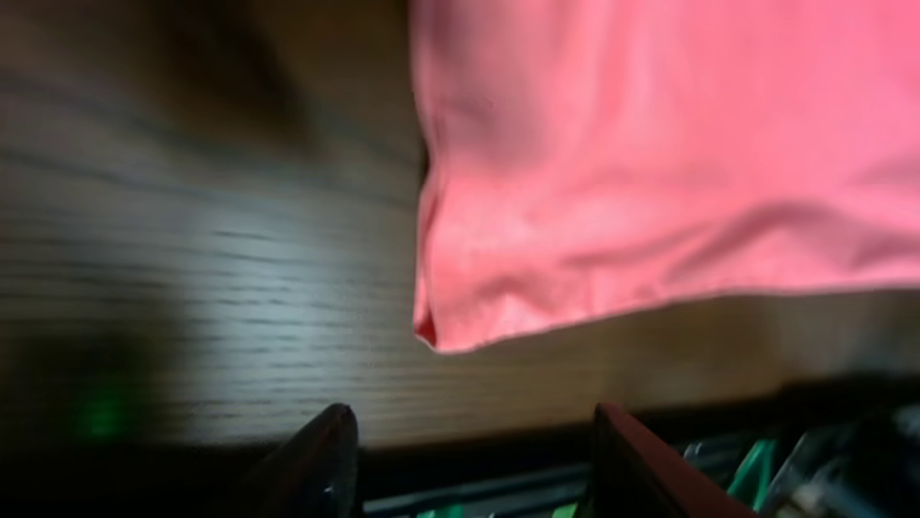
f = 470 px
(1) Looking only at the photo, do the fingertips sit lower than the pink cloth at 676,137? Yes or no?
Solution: Yes.
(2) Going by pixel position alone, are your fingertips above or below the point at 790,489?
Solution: Above.
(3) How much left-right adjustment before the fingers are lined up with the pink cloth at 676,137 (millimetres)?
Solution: 87 mm to the right.
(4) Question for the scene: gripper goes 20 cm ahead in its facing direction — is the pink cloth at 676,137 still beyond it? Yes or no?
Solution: No.
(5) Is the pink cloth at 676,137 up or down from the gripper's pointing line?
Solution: Up.
